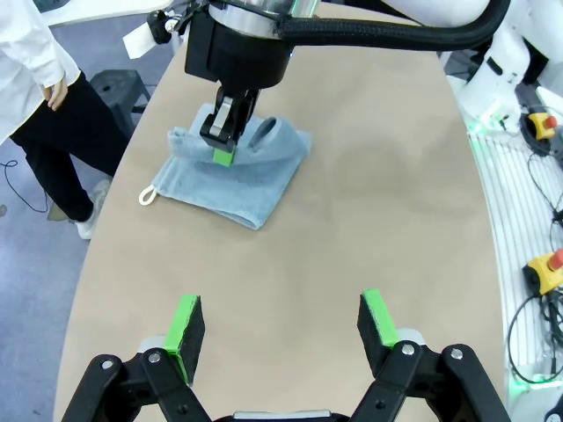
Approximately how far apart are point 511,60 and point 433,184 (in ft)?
1.54

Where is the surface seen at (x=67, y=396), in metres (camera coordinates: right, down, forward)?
(-0.269, 0.226, 0.290)

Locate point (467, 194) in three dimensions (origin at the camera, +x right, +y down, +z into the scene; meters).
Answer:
(0.310, -0.037, 0.466)

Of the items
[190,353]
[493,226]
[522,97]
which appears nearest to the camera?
[190,353]

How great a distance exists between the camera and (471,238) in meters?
0.43

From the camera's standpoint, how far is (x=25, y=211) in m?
1.34

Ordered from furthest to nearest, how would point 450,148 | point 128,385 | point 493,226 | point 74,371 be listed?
point 493,226 > point 450,148 > point 74,371 > point 128,385

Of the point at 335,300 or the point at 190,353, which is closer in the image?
the point at 190,353

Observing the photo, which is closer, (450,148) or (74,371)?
(74,371)

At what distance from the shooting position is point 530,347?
47.6cm

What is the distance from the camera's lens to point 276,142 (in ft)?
1.40

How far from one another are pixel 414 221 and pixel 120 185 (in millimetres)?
437

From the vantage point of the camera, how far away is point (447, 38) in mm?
176

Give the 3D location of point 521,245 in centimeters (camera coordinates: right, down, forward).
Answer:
(55.9, 6.6, 59.0)

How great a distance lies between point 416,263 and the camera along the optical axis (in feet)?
1.33

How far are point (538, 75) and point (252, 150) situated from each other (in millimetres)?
1057

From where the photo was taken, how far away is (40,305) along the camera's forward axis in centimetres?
114.3

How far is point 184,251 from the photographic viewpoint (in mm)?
393

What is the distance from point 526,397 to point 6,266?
2.06 m

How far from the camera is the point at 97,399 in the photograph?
7.0 cm

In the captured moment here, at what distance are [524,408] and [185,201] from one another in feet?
2.32

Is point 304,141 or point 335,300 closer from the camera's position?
point 335,300

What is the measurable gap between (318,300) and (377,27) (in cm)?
30.1
